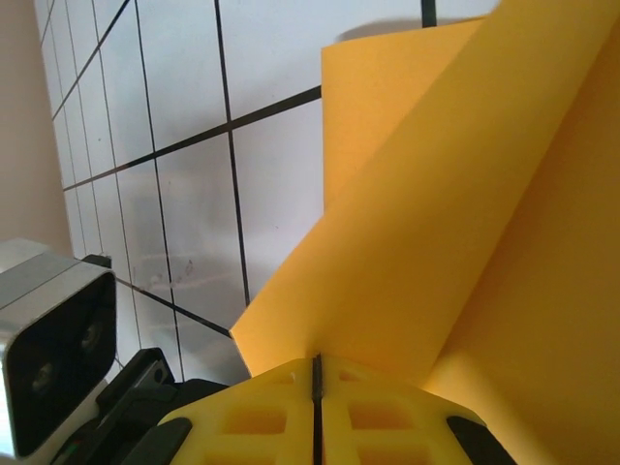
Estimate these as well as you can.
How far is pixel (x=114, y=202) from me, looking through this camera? 33.8 centimetres
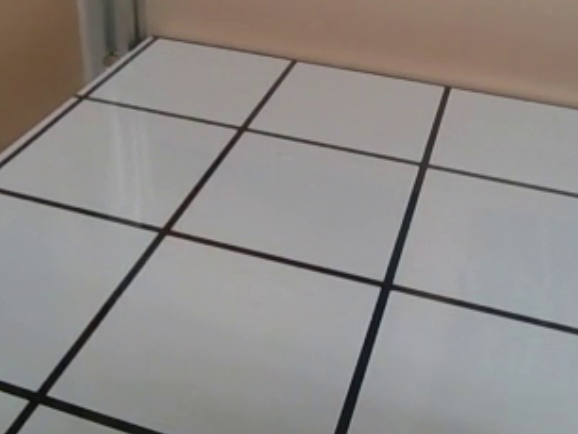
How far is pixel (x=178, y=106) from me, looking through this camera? 43.2 centimetres
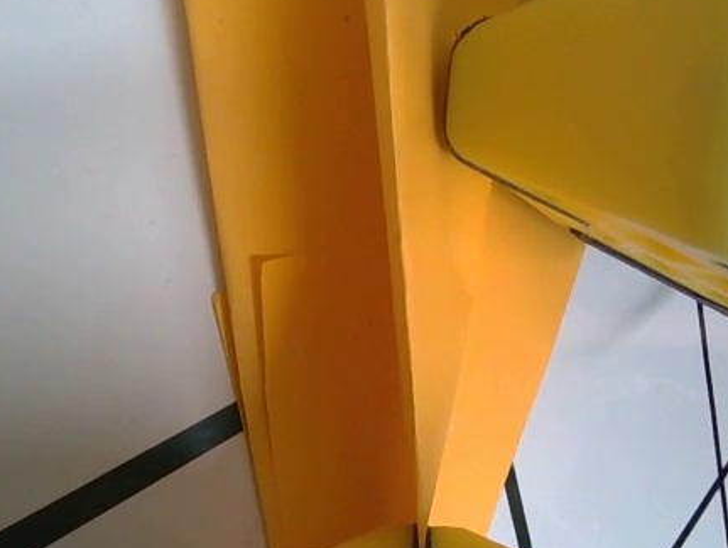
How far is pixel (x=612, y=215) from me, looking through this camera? 7.0 centimetres
